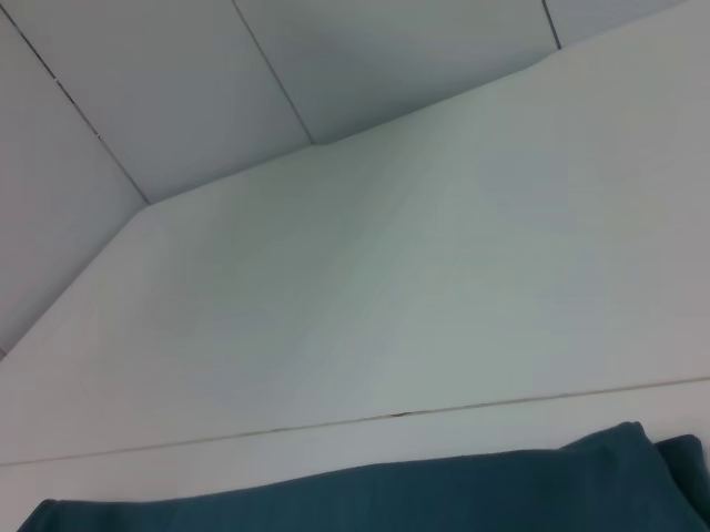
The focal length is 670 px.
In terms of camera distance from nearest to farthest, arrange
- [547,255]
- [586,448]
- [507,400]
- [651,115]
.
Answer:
[586,448] < [507,400] < [547,255] < [651,115]

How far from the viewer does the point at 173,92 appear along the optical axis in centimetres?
105.2

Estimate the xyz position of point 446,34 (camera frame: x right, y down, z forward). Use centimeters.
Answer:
(10.9, -30.1, 86.6)

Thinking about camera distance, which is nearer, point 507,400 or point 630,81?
point 507,400

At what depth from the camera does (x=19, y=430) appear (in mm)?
752

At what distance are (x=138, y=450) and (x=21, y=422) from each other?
250 mm

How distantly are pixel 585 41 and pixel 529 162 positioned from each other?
264 mm

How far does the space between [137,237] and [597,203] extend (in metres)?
0.793

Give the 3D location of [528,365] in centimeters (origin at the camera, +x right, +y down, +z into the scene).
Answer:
(11.2, 6.4, 45.0)

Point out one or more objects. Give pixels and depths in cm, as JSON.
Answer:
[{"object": "blue shirt", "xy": [444, 499], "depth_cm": 35.3}, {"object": "wall", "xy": [168, 100], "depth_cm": 106.5}]

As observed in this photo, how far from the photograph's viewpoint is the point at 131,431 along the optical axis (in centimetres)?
63.0

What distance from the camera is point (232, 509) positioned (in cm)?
46.5

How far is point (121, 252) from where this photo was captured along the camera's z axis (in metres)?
1.099

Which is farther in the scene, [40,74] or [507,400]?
[40,74]

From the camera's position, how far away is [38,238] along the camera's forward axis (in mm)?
1067

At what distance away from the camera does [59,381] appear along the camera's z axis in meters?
0.803

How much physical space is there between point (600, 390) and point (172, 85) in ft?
2.791

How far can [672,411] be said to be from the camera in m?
0.369
